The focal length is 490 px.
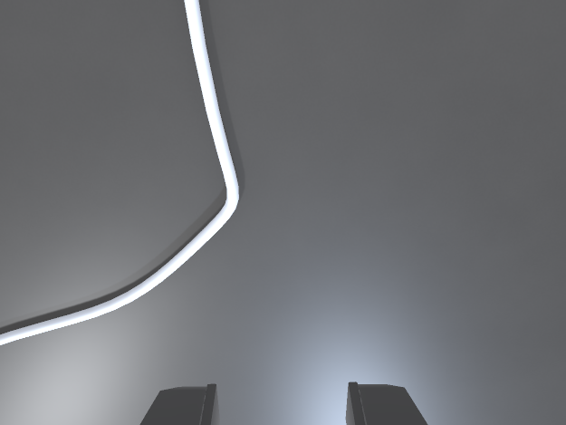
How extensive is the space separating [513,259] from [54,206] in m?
0.196

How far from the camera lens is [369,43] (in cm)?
17.1

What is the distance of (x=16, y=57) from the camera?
177 millimetres

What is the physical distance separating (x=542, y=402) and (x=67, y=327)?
0.784ft

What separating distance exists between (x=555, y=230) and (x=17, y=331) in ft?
0.805

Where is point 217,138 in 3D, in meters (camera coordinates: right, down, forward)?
(-0.025, -0.028, 0.184)

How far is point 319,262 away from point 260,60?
88mm

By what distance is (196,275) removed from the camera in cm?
21.8

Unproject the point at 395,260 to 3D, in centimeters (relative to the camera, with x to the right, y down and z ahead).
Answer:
(4.9, 2.1, 21.1)

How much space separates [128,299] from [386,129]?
0.439 ft

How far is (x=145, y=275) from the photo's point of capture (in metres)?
0.219

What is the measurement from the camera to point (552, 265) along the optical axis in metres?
0.210

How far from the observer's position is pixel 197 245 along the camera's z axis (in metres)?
0.205

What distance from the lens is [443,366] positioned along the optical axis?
23.8cm

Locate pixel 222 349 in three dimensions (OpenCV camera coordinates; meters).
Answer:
(-0.030, 0.066, 0.237)

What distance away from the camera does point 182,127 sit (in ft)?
0.613

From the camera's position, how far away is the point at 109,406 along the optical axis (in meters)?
0.257

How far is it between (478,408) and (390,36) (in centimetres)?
19.1

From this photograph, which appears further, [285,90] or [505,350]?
[505,350]
